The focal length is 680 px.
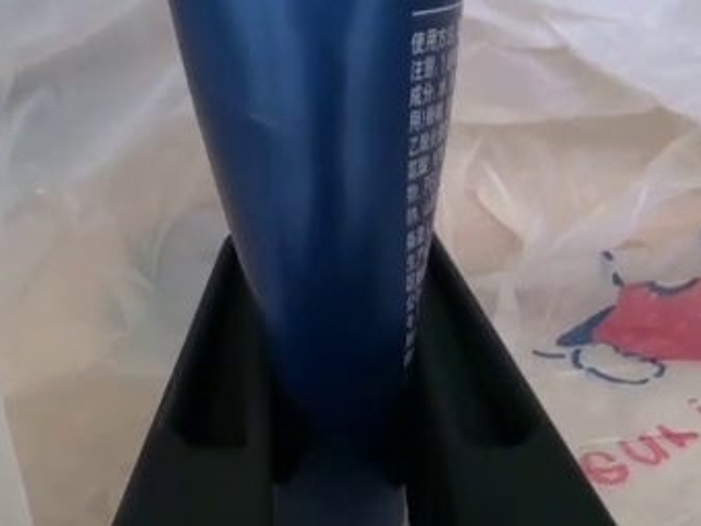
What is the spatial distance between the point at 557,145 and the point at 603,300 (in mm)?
53

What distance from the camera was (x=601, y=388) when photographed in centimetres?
19.8

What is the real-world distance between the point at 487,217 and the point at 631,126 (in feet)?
0.177

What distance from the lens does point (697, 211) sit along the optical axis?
0.232 m

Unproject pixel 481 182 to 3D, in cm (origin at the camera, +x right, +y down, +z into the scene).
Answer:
(4.6, -2.8, 24.8)

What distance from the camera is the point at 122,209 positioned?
0.172 meters

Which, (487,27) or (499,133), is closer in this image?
(487,27)

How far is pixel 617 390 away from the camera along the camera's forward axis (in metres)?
0.197

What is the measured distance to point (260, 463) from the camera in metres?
0.076

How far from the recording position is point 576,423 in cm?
18.7

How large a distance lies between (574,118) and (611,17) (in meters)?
0.035

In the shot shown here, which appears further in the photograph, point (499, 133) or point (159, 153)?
point (499, 133)

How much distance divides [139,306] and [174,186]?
0.035m

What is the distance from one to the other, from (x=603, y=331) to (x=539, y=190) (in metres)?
0.055

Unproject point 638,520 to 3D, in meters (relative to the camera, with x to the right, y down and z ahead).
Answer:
(0.064, 0.058, 0.159)

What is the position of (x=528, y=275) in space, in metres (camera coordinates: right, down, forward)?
(0.060, 0.004, 0.237)

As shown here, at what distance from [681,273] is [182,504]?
0.199m

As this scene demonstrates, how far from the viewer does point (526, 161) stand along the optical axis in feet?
0.791

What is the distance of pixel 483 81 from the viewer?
0.695 ft

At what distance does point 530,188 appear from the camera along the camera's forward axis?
0.246 meters
